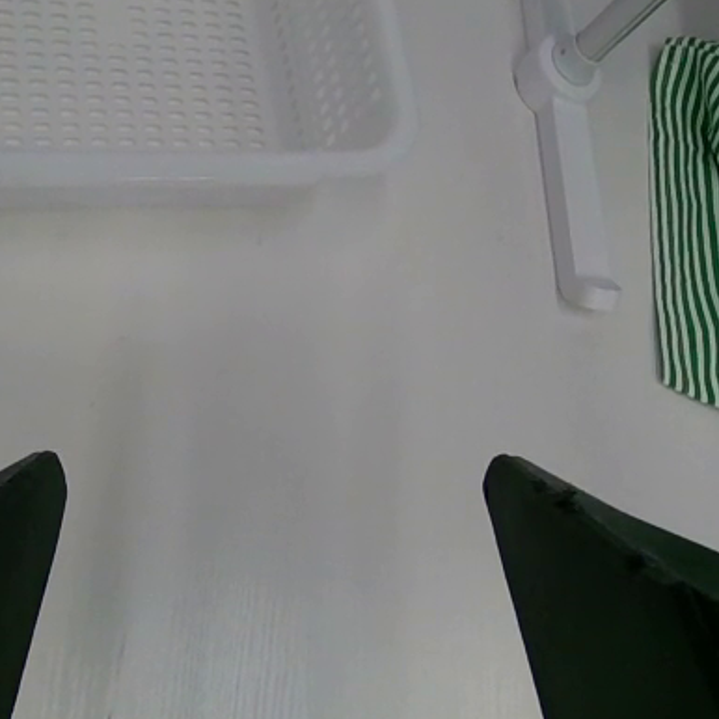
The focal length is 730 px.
Please find the distance between the white basket near (15, 64) and the gripper's fingertips. Report lengths in centimetres. 36.7 cm
